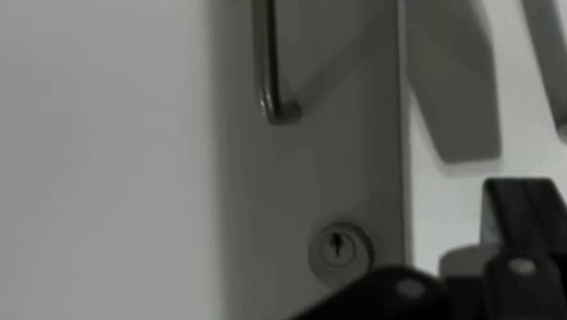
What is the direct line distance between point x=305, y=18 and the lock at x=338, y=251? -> Roughly 8.5 cm
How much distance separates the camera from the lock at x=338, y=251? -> Roughly 29.1 cm
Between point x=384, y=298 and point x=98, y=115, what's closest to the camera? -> Point x=384, y=298
